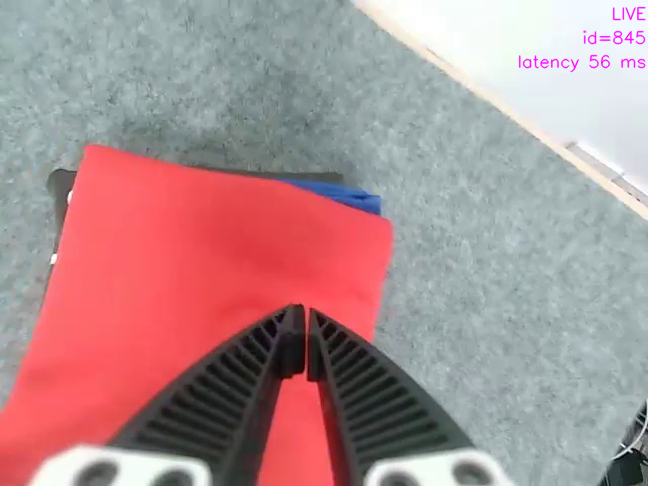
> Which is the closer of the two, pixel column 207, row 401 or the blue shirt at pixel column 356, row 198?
Should be pixel column 207, row 401.
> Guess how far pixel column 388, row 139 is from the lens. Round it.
Maybe 27cm.
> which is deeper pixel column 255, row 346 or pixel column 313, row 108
pixel column 313, row 108
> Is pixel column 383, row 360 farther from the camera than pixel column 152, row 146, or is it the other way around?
Pixel column 152, row 146 is deeper.
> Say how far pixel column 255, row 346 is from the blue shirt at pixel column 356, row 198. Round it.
About 13cm.
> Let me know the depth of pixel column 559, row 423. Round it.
Pixel column 559, row 423 sits about 25cm away.
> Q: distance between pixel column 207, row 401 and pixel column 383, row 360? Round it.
Straight line: 4cm.
